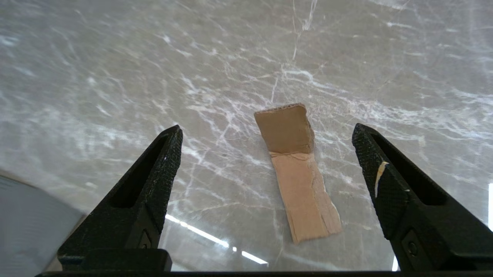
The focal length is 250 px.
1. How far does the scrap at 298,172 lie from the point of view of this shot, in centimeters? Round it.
23 centimeters
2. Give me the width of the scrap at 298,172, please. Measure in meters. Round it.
0.04 meters
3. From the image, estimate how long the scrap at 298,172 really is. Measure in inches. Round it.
4 inches
